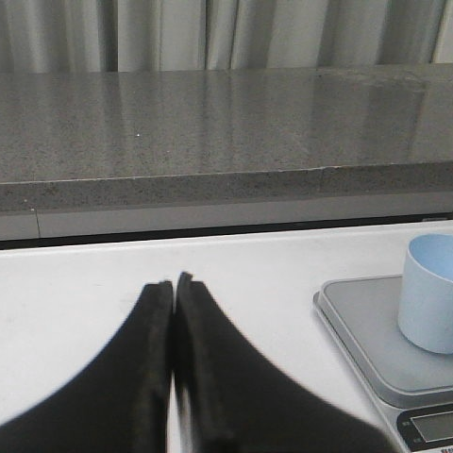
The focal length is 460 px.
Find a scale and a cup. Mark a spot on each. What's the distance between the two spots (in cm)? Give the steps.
Scale: pixel (421, 391), depth ≈ 36.9 cm
Cup: pixel (435, 318), depth ≈ 37.9 cm
Offset across the image ≈ 5.8 cm
Depth offset = 37.9 − 36.9 = 1.0 cm
Total distance = √(offset across the image² + depth offset²) = √(5.8² + 1.0²) = 5.9 cm
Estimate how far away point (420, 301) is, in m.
0.381
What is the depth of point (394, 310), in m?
0.450
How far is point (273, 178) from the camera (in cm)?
60.1
